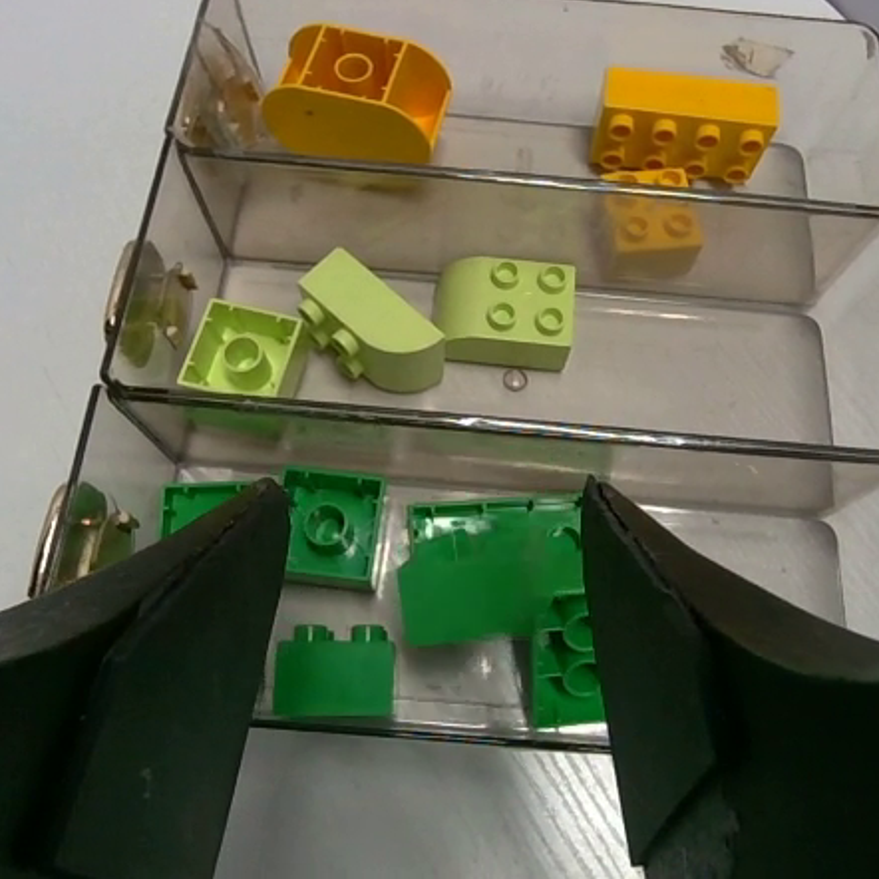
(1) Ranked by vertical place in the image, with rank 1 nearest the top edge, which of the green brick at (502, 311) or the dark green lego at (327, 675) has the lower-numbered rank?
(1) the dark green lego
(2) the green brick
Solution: (2) the green brick
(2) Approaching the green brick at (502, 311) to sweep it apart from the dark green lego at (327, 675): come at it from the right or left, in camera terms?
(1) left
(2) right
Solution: (1) left
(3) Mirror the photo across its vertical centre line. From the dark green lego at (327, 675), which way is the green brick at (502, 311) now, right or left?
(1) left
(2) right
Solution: (1) left
